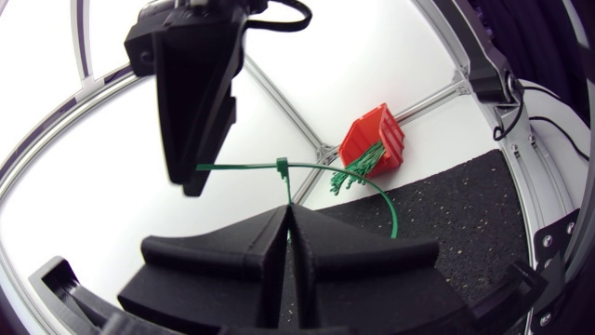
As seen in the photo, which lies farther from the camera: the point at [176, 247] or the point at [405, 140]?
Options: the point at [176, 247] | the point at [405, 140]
the point at [405, 140]
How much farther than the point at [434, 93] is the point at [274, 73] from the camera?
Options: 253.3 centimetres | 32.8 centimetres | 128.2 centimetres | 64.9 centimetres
32.8 centimetres
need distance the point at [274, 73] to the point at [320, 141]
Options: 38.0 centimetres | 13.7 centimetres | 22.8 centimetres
38.0 centimetres
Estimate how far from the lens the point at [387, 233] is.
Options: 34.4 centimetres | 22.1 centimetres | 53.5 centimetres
34.4 centimetres
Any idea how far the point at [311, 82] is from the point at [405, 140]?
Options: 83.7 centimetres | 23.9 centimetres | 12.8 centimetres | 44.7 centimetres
44.7 centimetres
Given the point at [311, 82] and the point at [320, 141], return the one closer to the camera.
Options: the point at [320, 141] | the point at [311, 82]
the point at [311, 82]
